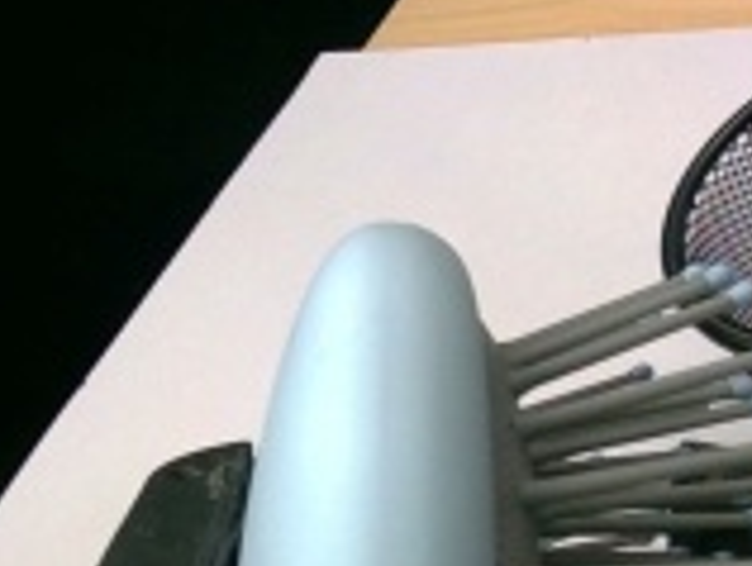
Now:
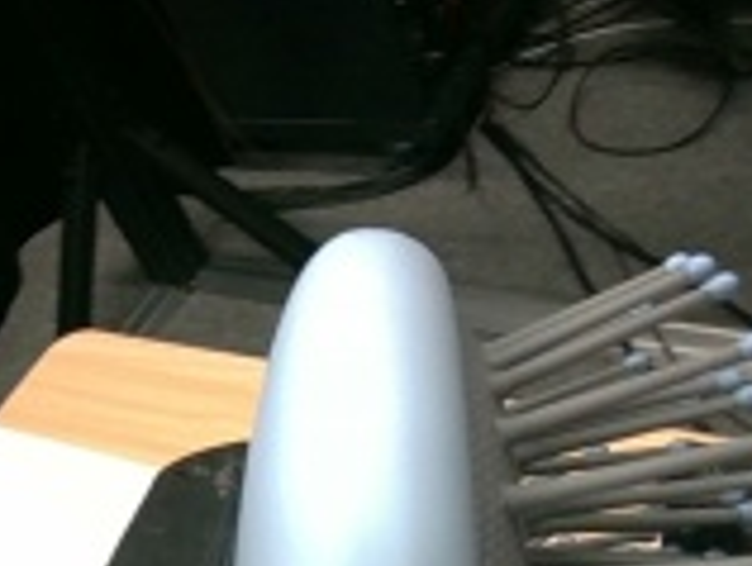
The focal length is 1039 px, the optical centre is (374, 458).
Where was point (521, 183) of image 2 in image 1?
out of view
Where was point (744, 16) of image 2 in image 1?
out of view
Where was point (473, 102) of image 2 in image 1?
out of view
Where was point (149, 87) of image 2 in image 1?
out of view
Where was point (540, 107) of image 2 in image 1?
out of view
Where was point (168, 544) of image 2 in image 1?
on the gripper
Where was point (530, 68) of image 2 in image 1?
out of view
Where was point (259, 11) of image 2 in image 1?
out of view
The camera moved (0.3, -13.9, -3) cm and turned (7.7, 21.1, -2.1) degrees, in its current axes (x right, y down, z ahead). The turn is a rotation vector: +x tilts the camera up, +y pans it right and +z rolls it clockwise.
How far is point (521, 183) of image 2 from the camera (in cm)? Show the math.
Same point in image 1: out of view, so can't triangulate
Estimated depth: about 167.1 cm
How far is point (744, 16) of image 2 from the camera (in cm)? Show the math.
Same point in image 1: out of view, so can't triangulate
Estimated depth: about 175.9 cm
